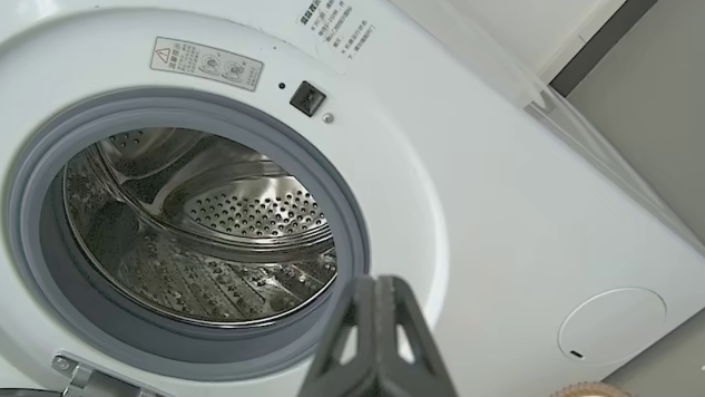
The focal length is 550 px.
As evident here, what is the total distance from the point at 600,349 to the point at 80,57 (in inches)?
22.37

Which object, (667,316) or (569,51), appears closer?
(667,316)

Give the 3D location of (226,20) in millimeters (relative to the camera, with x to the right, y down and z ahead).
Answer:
(-92, -128, 418)

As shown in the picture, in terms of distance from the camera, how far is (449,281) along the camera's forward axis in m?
0.53

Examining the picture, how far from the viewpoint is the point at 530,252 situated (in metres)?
0.51

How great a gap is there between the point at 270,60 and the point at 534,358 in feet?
1.35

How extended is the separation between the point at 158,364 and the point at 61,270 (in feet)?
0.48

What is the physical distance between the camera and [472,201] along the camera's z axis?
0.48m

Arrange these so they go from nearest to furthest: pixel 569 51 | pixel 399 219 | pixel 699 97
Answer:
1. pixel 399 219
2. pixel 699 97
3. pixel 569 51

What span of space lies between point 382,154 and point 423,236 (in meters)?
0.09

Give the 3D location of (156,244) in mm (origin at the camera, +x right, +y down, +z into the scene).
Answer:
(-300, 71, 844)

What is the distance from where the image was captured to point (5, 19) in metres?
0.42

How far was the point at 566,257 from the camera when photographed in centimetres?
51.3

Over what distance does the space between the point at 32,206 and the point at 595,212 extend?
51.3 cm

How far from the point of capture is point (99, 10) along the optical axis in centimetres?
40.6

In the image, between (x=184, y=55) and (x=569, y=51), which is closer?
(x=184, y=55)

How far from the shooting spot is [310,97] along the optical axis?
1.484 ft

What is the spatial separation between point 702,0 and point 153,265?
3.017 ft

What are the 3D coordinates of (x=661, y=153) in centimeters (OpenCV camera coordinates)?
(43.4, -6.4, 77.0)

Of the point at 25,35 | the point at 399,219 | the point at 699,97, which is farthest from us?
the point at 699,97

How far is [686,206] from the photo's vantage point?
0.68 m

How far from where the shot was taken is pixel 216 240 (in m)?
0.91
